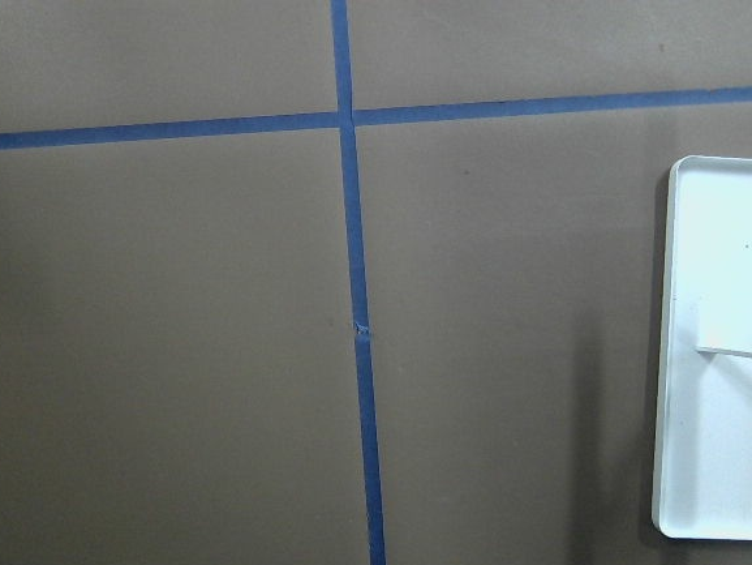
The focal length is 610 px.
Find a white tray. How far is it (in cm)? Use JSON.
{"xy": [704, 407], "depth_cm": 38.7}
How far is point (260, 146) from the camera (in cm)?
38.1
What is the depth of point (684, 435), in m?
0.39
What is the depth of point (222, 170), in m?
0.38
